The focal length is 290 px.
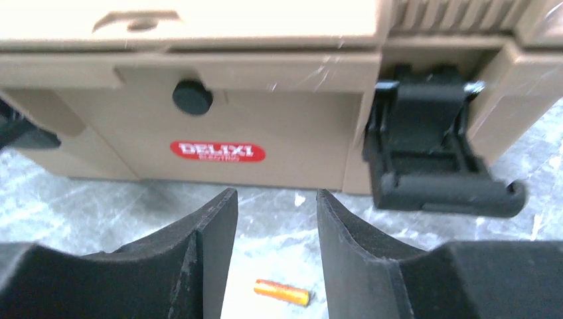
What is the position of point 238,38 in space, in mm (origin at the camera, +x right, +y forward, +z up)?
(-20, 116, 49)

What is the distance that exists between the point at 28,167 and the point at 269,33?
14.33 inches

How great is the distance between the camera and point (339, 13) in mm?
113

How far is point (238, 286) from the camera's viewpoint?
0.765ft

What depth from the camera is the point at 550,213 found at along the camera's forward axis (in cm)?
24.9

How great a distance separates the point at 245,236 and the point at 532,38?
22.9cm

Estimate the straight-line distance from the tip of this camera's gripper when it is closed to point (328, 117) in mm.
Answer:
62

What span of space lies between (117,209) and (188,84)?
189 millimetres

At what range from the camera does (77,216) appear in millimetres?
283

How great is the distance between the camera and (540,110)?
144mm

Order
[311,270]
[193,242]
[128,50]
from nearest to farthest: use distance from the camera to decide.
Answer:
[193,242] → [128,50] → [311,270]

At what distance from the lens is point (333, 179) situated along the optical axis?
0.251 meters

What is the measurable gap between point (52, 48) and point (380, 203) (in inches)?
6.30

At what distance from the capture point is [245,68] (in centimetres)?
12.8

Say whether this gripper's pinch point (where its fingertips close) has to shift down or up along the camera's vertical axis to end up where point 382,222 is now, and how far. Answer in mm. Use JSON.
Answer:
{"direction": "down", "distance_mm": 39}

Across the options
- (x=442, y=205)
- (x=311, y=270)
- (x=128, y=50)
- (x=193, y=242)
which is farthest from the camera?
(x=311, y=270)

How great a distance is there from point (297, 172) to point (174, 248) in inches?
7.02

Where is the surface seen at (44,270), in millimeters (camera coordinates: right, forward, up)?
(-30, 36, -14)

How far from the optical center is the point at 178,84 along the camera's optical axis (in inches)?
6.54

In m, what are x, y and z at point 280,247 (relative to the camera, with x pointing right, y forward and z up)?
(-0.005, 0.250, -0.077)

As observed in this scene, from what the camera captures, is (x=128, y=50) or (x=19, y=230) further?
(x=19, y=230)

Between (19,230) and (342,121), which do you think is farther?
(19,230)

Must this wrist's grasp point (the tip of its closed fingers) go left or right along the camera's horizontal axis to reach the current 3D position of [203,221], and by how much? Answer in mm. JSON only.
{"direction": "left", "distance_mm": 22}

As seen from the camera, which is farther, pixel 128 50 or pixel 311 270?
pixel 311 270

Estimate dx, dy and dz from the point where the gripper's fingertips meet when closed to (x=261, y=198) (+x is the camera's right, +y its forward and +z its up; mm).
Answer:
(-19, 131, -20)

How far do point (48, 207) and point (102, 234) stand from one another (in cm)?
7.6

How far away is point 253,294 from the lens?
9.00 inches
